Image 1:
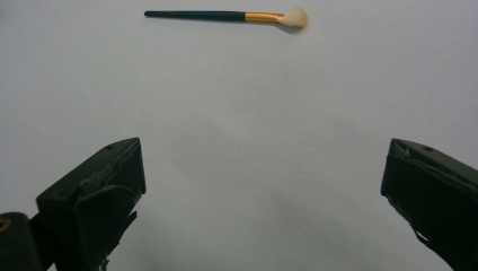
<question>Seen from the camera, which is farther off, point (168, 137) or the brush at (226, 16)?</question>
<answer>brush at (226, 16)</answer>
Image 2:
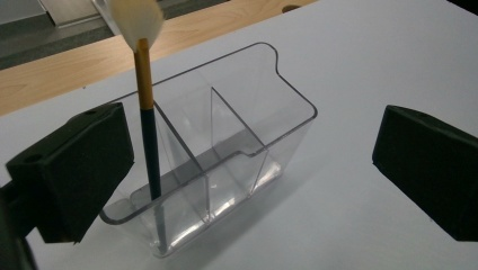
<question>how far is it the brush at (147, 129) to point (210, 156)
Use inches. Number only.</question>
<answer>3.7</answer>
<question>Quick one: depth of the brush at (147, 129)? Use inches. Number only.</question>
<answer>5.2</answer>
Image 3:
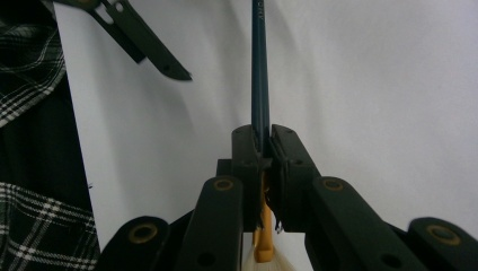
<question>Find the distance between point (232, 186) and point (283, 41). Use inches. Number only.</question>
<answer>5.2</answer>
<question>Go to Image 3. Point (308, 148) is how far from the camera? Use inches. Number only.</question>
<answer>6.2</answer>
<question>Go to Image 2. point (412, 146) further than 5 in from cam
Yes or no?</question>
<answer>no</answer>
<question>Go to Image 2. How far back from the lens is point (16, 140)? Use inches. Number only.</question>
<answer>8.6</answer>
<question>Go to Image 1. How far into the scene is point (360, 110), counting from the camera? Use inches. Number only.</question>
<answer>6.9</answer>
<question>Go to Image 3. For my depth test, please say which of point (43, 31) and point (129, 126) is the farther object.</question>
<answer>point (43, 31)</answer>
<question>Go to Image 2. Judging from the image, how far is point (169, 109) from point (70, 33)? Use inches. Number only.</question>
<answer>62.5</answer>
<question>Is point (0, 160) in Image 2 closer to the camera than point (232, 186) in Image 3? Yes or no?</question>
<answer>no</answer>
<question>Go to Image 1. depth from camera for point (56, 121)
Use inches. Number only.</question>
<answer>8.3</answer>
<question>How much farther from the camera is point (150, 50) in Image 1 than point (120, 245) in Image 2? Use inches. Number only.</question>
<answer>2.1</answer>
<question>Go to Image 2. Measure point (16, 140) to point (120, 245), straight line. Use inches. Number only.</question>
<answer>5.6</answer>
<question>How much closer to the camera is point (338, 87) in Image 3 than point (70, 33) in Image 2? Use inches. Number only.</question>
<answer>46.7</answer>
